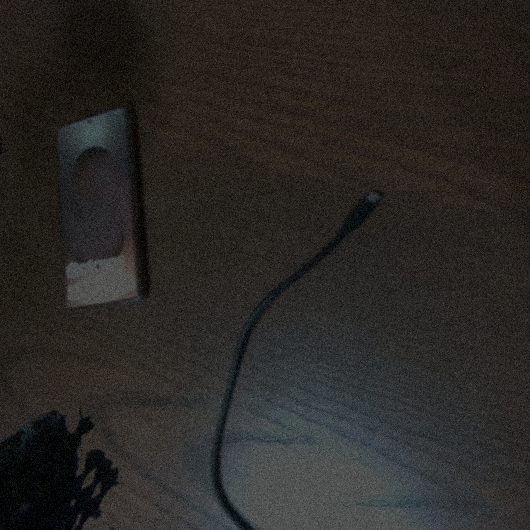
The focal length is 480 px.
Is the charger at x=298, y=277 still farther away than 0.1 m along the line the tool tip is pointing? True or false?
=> true
